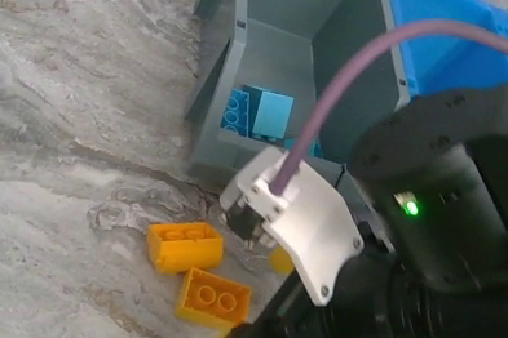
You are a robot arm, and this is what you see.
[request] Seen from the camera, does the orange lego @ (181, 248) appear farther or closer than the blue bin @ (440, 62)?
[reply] closer
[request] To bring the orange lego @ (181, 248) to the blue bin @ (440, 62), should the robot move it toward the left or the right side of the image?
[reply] right
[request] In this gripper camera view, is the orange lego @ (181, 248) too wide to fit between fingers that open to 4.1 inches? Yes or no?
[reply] no
